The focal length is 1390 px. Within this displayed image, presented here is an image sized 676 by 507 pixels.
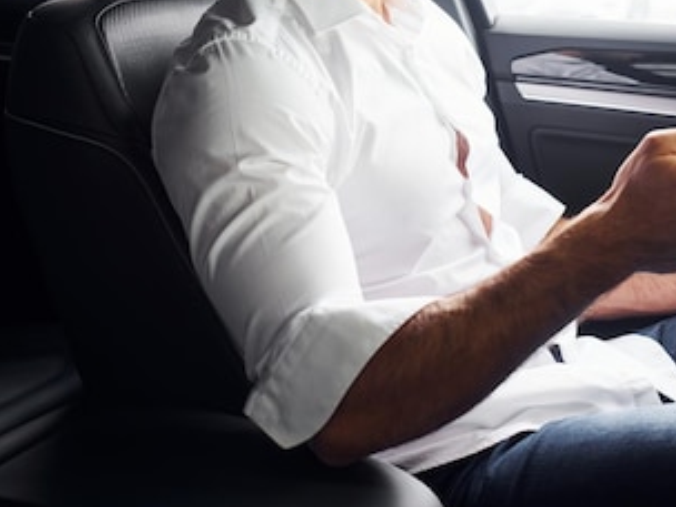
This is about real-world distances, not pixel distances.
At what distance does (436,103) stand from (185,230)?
38cm

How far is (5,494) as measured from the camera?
4.40 feet

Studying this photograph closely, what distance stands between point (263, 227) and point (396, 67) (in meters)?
0.37

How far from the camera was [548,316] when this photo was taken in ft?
4.17

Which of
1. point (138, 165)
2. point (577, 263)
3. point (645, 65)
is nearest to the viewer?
point (577, 263)

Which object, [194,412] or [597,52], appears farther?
[597,52]

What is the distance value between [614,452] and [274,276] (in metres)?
0.38

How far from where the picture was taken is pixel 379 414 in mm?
1302

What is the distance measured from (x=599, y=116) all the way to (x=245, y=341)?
3.44ft

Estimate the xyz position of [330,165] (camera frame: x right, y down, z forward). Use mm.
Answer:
(-8, -97, 1532)

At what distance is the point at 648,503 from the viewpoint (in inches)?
52.9

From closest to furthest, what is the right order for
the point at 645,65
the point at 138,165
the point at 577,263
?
the point at 577,263
the point at 138,165
the point at 645,65

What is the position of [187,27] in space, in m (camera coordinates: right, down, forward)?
(-0.19, -0.28, 1.73)

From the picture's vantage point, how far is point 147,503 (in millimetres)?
1298

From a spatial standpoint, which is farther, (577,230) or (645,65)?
(645,65)

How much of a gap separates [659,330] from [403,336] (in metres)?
0.66

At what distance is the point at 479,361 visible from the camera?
1.28 metres

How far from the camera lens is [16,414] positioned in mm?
2258

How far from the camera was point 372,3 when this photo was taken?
168 centimetres

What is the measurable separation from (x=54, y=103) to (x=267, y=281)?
372mm

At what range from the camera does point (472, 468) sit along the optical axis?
149 centimetres

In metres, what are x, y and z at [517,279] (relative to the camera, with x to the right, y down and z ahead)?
(0.17, 0.02, 1.29)

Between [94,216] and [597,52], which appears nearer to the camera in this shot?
[94,216]
